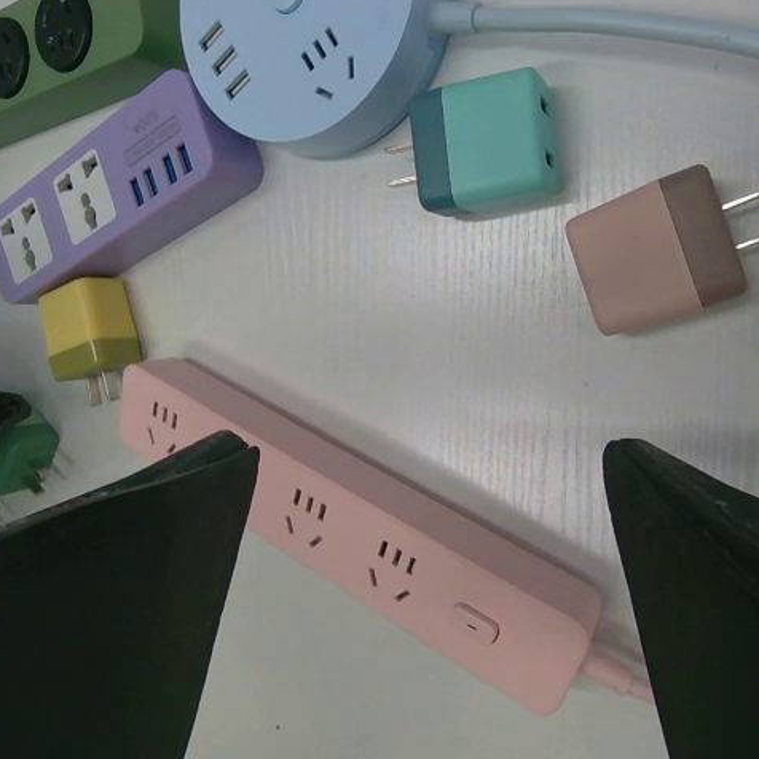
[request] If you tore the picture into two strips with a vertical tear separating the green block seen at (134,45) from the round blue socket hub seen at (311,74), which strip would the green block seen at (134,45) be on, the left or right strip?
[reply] Left
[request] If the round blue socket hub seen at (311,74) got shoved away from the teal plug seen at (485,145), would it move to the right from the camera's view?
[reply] No
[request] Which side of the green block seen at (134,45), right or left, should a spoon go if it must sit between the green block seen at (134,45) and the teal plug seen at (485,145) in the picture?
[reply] Right
